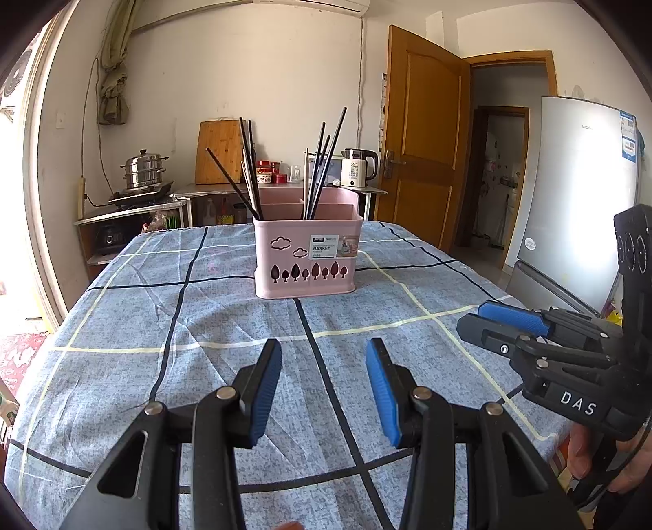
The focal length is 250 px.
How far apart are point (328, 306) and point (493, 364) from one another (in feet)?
0.75

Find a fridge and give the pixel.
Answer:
(579, 196)

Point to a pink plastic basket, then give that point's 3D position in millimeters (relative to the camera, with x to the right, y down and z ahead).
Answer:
(306, 261), at (-22, -25, 338)

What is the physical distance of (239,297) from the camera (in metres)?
0.34

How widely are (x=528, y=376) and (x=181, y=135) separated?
1.87m

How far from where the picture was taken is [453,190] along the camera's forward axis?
168.5 centimetres

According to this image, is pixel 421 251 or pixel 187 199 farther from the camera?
pixel 187 199

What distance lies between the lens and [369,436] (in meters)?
0.17

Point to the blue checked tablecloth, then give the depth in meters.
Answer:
[163, 326], 0.259 meters

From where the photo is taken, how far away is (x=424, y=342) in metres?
0.27

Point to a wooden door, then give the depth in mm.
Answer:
(424,143), 1433 mm

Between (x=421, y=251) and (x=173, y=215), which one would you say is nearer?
(x=421, y=251)

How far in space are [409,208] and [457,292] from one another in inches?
55.70

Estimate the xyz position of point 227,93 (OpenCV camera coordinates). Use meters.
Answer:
(-0.630, -1.239, 1.231)

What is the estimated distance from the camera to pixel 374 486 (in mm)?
130

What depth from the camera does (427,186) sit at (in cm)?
160.0

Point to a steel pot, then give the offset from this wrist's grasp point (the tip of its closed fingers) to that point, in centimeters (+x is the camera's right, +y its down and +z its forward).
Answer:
(143,171), offset (-98.7, -63.3, 89.6)

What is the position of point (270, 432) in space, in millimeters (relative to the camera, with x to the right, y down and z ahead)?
(-41, 119, 168)

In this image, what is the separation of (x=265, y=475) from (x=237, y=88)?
1.87 meters

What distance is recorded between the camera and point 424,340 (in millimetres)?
278

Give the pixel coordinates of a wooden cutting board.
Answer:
(220, 151)

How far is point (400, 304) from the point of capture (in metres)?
0.34
